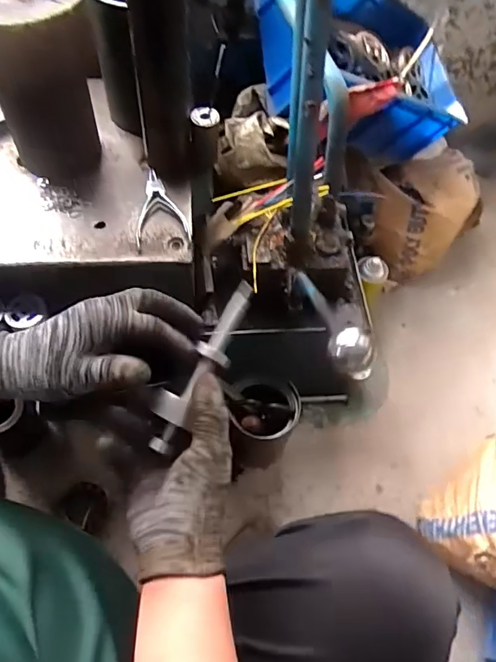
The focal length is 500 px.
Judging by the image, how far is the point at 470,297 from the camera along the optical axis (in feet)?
3.864

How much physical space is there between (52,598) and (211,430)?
0.158 m

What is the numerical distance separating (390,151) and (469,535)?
0.728m

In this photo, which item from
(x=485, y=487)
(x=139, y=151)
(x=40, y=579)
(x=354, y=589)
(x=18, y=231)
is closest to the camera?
(x=40, y=579)

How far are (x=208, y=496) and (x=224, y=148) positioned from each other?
2.135ft

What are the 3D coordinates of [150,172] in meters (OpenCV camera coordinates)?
(-0.136, -0.221, 0.691)

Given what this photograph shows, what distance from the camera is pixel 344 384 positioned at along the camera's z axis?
98.9cm

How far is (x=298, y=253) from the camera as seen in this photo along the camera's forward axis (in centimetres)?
74.9

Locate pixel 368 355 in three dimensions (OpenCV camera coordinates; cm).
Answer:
(7.4, 1.5, 31.2)

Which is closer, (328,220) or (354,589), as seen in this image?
(354,589)

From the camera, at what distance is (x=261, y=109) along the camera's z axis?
0.876 meters

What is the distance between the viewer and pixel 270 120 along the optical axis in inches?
33.17

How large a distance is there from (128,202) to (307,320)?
320mm

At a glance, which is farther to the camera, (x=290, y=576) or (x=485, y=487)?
(x=485, y=487)

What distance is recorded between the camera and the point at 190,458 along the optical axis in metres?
0.378

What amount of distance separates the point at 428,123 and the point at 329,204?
1.259 ft

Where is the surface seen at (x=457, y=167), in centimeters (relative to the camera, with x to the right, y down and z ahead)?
(44.6, -34.9, 108.6)

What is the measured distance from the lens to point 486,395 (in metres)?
1.045

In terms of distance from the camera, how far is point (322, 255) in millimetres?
763

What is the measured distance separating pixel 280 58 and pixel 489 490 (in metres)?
0.902

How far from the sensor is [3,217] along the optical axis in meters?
0.651

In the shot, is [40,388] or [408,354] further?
[408,354]

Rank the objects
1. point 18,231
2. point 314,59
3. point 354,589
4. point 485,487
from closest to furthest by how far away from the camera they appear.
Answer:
1. point 354,589
2. point 314,59
3. point 18,231
4. point 485,487
